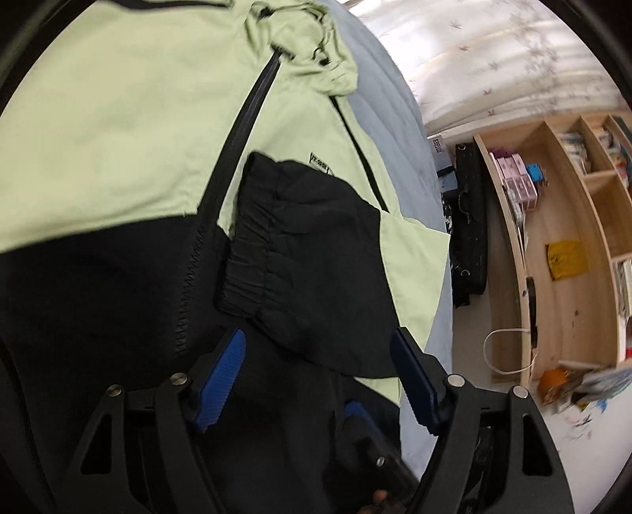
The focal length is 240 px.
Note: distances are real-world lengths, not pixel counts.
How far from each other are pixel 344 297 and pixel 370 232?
0.095 m

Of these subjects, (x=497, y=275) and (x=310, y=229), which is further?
(x=497, y=275)

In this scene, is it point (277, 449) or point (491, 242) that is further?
point (491, 242)

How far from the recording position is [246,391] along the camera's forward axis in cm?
12.9

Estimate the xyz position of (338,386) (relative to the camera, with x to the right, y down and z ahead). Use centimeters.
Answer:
(2.0, 9.8, 18.6)

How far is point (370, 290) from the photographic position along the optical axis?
9.79 inches

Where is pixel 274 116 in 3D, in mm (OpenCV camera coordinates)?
(-36, -133, 181)

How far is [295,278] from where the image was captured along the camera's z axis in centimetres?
17.4

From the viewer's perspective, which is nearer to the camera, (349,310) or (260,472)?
(260,472)

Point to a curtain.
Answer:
[494,59]

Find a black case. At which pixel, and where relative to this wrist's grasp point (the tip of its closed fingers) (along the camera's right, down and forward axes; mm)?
(468,237), offset (688, -174, 798)

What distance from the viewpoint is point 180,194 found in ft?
0.378

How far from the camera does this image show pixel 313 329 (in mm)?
177

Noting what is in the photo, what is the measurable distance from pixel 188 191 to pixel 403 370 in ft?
0.463

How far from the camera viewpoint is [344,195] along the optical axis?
0.767 feet

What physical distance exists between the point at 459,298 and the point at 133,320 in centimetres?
132.6

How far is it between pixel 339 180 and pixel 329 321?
13.8 cm

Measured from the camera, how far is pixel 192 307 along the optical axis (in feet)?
0.371

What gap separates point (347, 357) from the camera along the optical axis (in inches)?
7.87
